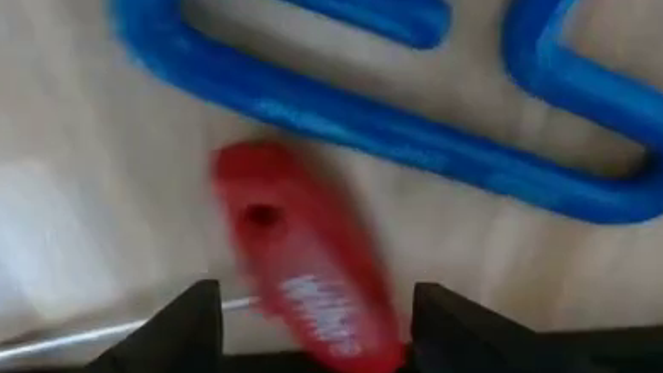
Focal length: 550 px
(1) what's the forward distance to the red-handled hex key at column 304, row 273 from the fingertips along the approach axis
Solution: roughly 0.6 cm
